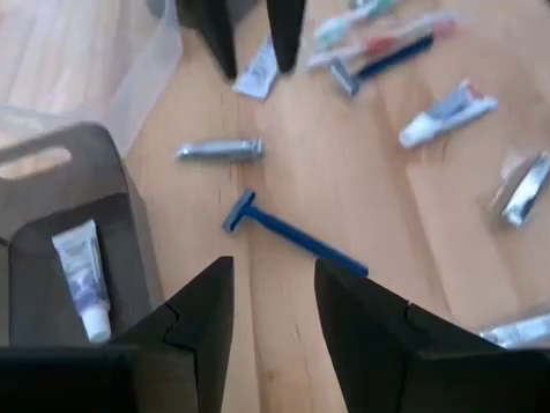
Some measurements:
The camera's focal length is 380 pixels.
Relative to the gripper, how far over to the left or right is the blue razor at pixel (291, 231) in centimeters?
=> Right by 2.7 cm
What advance is still needed to bring the fingertips level with the blue razor at pixel (291, 231) in centimeters?
=> 16.5 cm
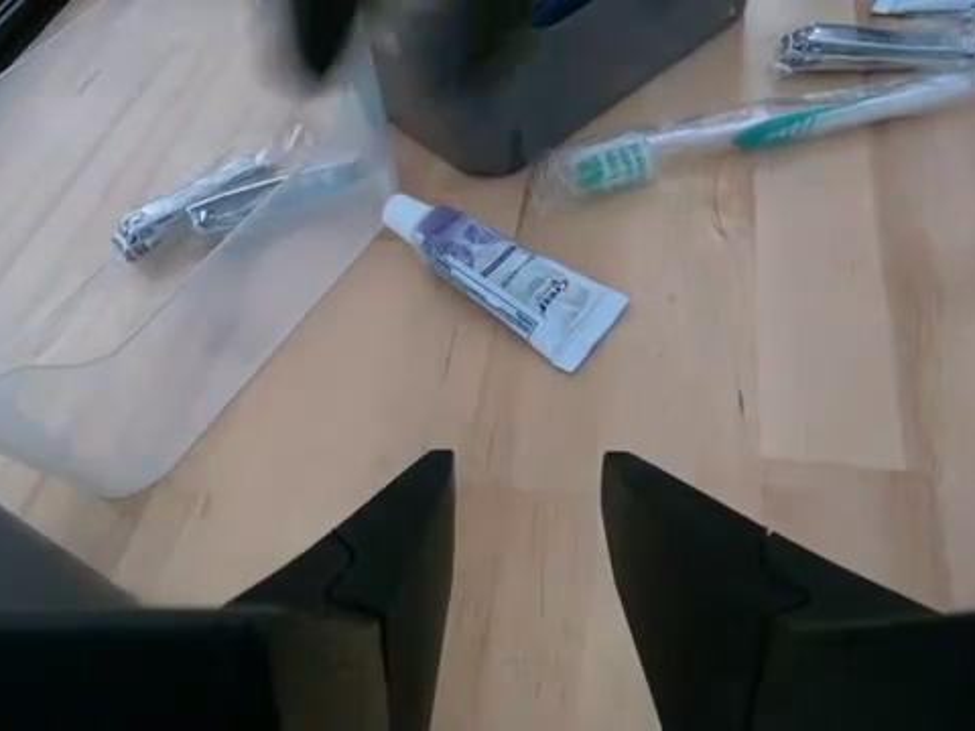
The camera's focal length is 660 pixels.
What advance is still needed to bring the fingertips level with the small white tube at pixel (506, 305) in centimeters?
=> 13.6 cm
